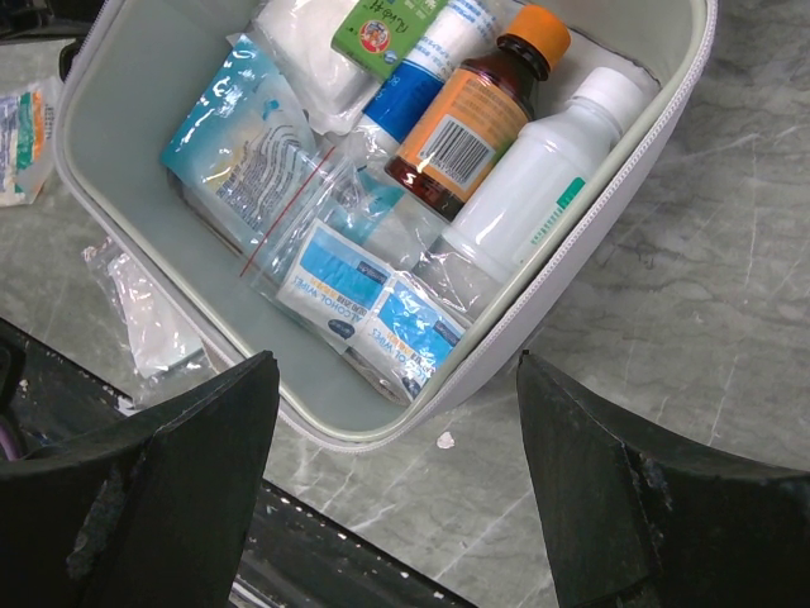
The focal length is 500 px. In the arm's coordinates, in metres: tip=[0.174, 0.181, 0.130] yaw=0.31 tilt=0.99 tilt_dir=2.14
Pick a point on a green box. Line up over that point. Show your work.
Green box: pixel (381, 31)
Where the gripper would land: (442, 357)
Gap right in the image ≈ -0.044 m
Gap up in the image ≈ 0.161 m
Image right, in the arm's axes = (cos(yaw), sin(yaw)) = (cos(0.31), sin(0.31)) = (0.952, 0.305)
Image up, in the arm's axes = (-sin(yaw), cos(yaw)) = (-0.305, 0.952)
Move = gap right × image right + gap up × image up = -0.044 × (0.952, 0.305) + 0.161 × (-0.305, 0.952) = (-0.091, 0.140) m
Goal = tip + move = (0.174, 0.181) + (-0.091, 0.140) = (0.083, 0.321) m
Length of the move = √((-0.091)² + 0.140²) = 0.167 m
Lined up before moving (within 0.02 m)? 0.167 ≥ 0.02, so no
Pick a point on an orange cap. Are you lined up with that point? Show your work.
Orange cap: pixel (535, 24)
Where the gripper would land: (442, 357)
Gap right in the image ≈ 0.032 m
Gap up in the image ≈ 0.146 m
Image right, in the arm's axes = (cos(yaw), sin(yaw)) = (cos(0.31), sin(0.31)) = (0.952, 0.305)
Image up, in the arm's axes = (-sin(yaw), cos(yaw)) = (-0.305, 0.952)
Move = gap right × image right + gap up × image up = 0.032 × (0.952, 0.305) + 0.146 × (-0.305, 0.952) = (-0.014, 0.149) m
Goal = tip + move = (0.174, 0.181) + (-0.014, 0.149) = (0.160, 0.330) m
Length of the move = √((-0.014)² + 0.149²) = 0.150 m
Lined up (within 0.02 m)? 0.150 ≥ 0.02, so no
